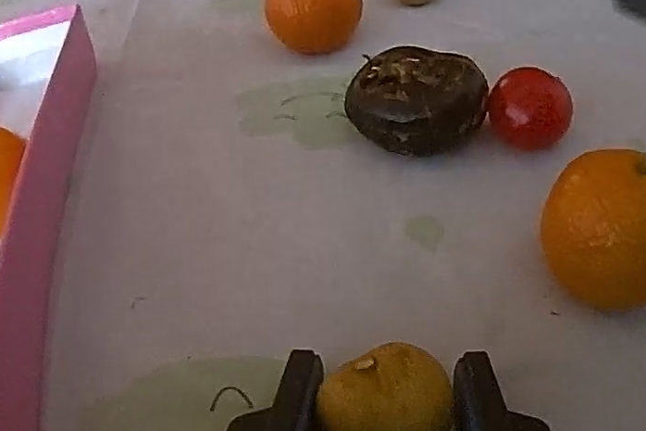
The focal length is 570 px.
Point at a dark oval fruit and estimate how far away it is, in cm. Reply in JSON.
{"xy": [417, 99], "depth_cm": 16.9}
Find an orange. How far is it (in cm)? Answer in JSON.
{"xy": [315, 3], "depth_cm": 20.7}
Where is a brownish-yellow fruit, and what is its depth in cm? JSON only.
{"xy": [381, 409], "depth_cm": 9.8}
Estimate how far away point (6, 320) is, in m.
0.10
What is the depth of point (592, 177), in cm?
12.9
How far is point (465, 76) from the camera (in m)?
0.18
